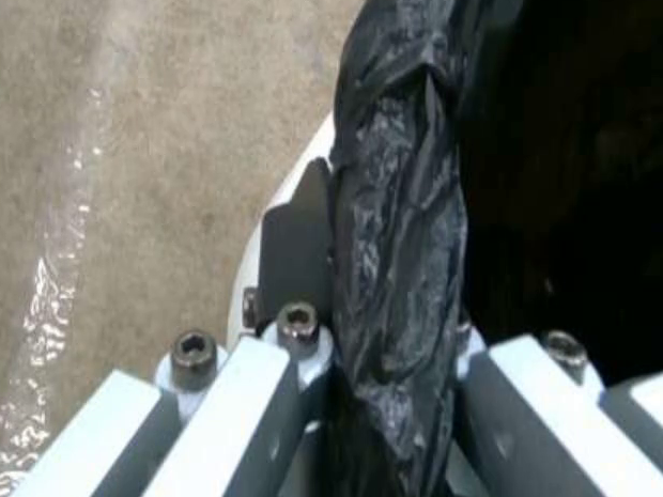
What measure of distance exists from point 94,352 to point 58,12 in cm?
33.6

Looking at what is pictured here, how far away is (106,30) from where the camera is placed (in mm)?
600

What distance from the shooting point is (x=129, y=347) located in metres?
0.463

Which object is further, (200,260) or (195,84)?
(195,84)

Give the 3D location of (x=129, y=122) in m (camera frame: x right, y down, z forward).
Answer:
(-0.222, -0.104, 0.556)

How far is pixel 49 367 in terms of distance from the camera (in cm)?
43.9

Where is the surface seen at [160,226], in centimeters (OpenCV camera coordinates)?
(-17.2, -1.7, 51.7)

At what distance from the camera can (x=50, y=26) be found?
22.91 inches

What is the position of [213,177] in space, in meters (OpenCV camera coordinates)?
(-0.128, -0.057, 0.556)

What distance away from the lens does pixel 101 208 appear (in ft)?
1.667

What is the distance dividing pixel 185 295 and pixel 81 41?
11.01 inches

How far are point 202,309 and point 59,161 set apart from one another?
19.3 cm

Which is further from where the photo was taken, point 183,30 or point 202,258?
point 183,30

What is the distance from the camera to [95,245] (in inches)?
19.39

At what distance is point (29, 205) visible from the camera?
0.491 meters

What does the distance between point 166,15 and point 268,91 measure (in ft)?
0.504

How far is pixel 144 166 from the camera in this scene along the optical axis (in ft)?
1.774

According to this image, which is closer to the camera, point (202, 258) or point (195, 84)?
point (202, 258)

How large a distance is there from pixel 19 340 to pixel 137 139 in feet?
0.639

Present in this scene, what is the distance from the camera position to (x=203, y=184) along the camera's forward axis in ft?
1.800

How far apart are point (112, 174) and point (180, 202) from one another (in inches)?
2.90
